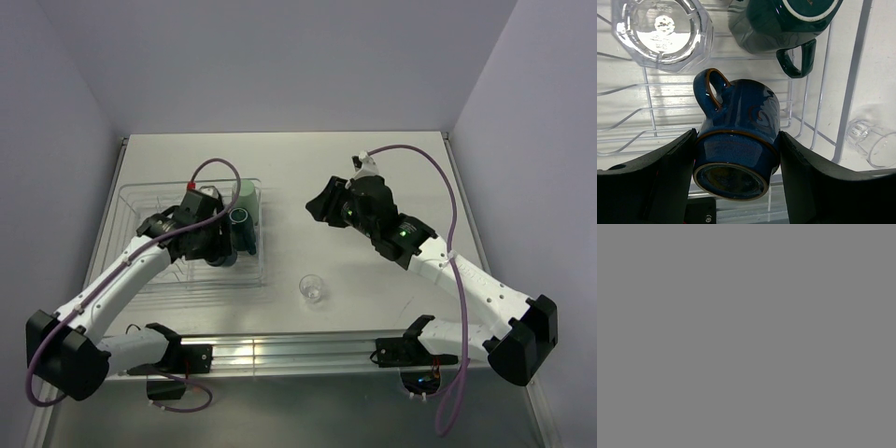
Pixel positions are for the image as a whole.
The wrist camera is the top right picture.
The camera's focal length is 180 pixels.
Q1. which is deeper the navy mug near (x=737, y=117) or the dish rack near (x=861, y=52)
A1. dish rack

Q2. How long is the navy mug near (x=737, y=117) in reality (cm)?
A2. 9.4

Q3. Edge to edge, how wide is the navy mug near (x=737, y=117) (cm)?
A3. 5.4

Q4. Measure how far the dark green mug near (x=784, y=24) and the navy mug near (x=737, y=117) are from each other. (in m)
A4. 0.074

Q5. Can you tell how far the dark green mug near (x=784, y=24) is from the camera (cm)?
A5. 12.8

